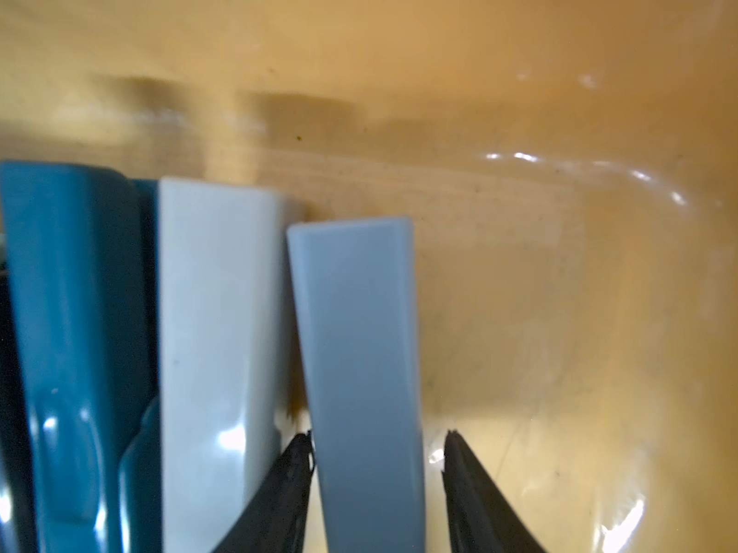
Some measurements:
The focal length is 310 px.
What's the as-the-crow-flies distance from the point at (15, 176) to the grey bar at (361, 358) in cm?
8.1

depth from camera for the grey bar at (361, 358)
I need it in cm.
7.0

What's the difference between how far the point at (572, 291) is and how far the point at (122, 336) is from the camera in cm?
2.2

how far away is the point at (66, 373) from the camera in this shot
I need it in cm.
7.3

